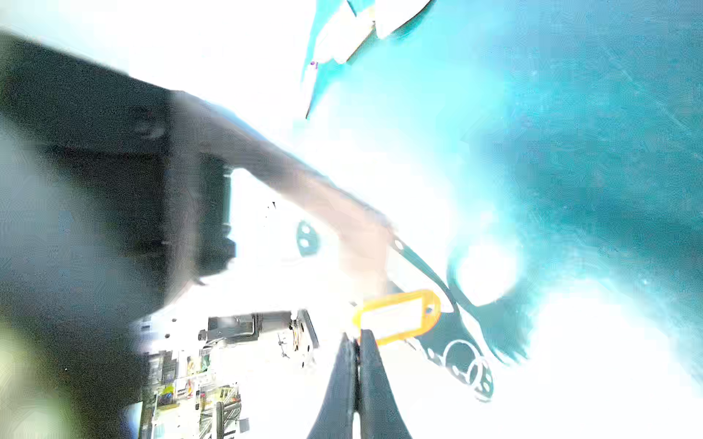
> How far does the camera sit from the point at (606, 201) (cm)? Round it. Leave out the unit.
13
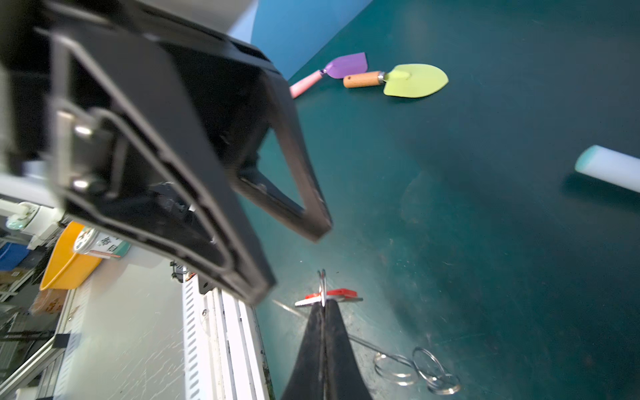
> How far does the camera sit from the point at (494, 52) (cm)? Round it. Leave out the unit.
34
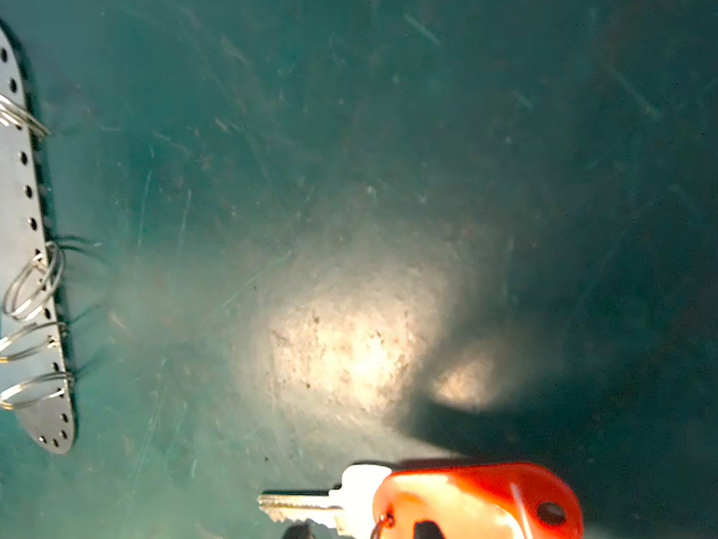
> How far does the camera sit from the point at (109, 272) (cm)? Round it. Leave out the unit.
15
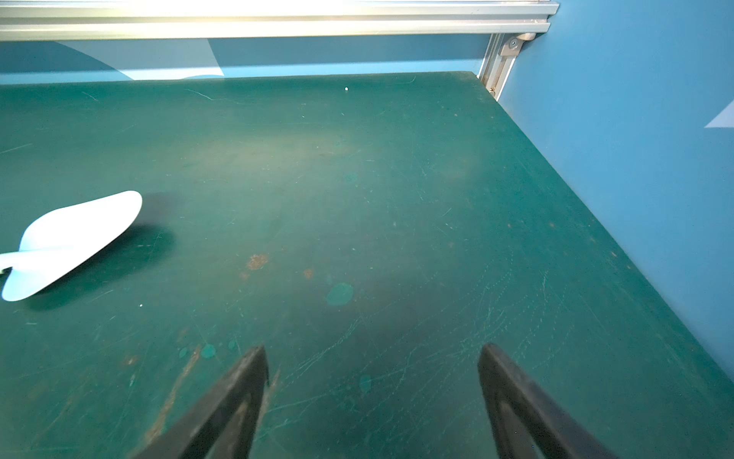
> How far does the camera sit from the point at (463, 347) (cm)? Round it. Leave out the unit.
16
